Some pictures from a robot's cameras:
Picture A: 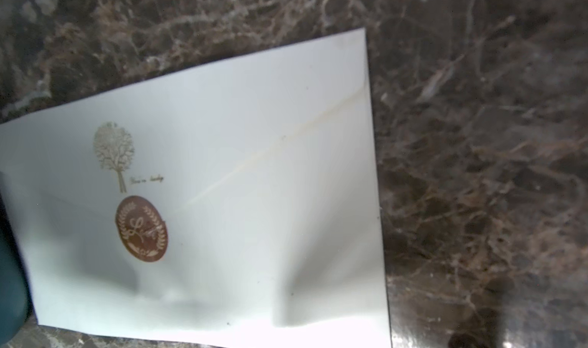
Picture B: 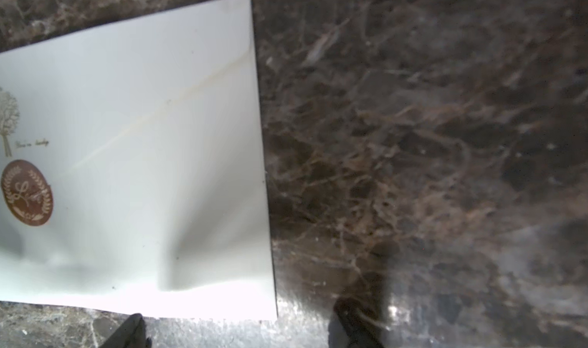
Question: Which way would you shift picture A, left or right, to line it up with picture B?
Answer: left

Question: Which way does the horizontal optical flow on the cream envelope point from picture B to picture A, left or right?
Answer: right

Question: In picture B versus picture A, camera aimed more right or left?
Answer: right

